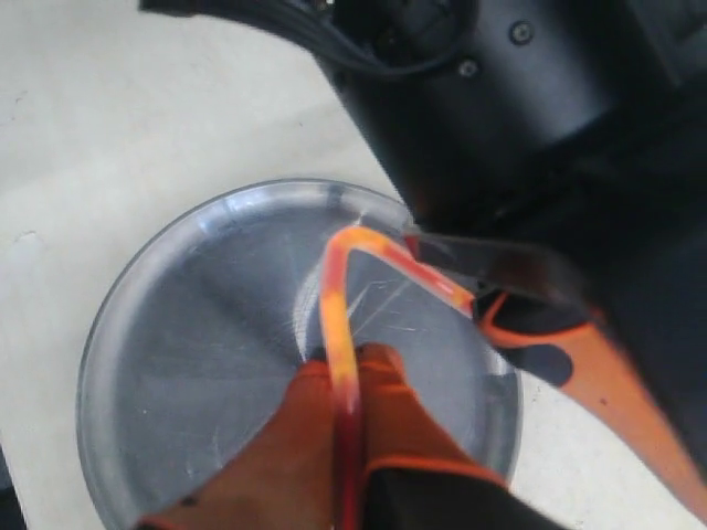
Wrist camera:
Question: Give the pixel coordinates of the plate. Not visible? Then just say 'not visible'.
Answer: (189,331)

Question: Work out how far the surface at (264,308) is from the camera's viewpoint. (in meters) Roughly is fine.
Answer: 0.34 meters

